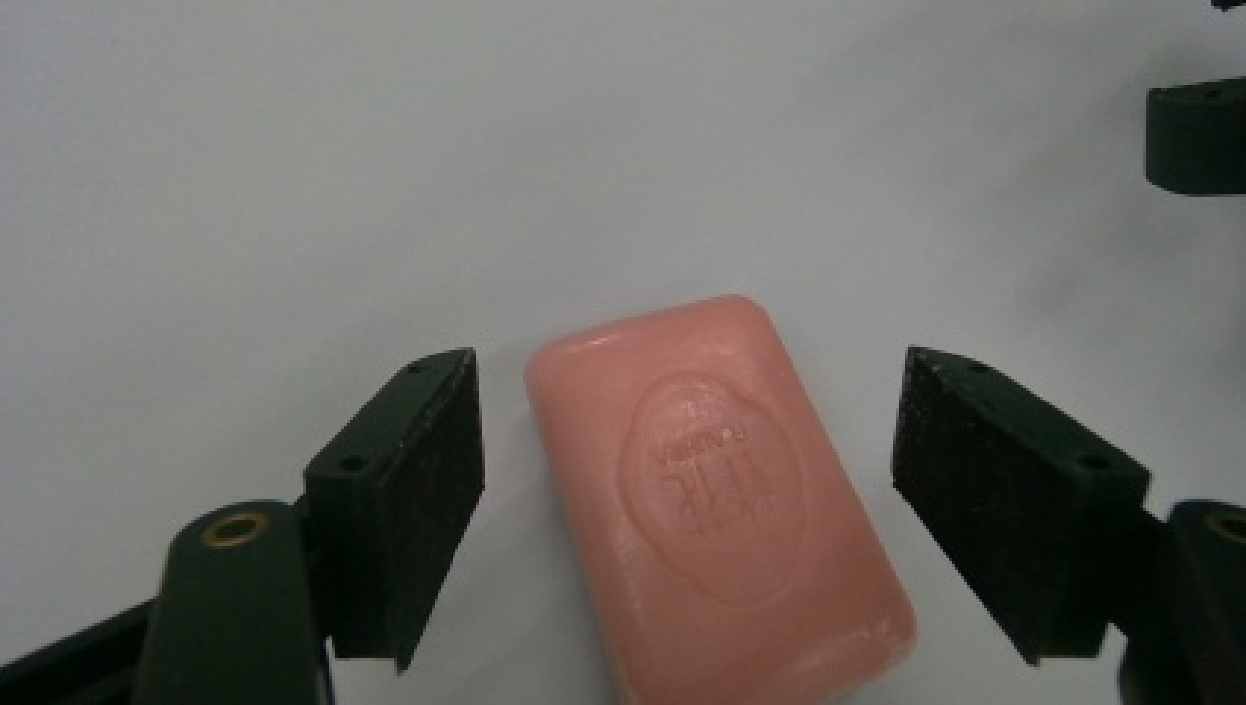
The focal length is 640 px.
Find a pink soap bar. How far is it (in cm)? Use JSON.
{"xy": [753, 612], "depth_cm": 10.3}
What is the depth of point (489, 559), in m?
0.131
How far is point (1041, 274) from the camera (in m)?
0.170
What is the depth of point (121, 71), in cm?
18.9
